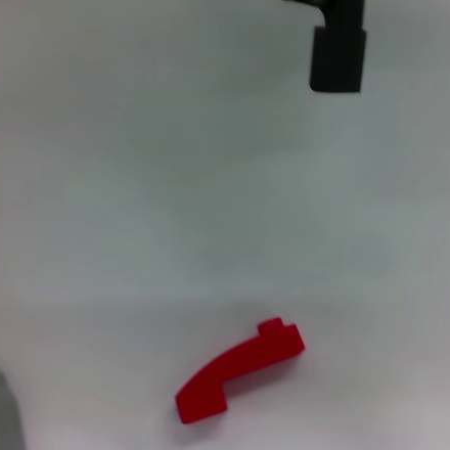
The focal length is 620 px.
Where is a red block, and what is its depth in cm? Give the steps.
Pixel: (234, 373)
Edges: (179, 415), (296, 326)
Size in the image = sqrt((296 - 179)**2 + (415 - 326)**2) = 147 px
Real size ~ 4.9 cm
Depth = focal length * real size / size in the image = 620 * 4.9 / 147 = 20.7 cm
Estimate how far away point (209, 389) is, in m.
0.206
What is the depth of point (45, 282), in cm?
23.3
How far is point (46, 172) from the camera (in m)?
0.245
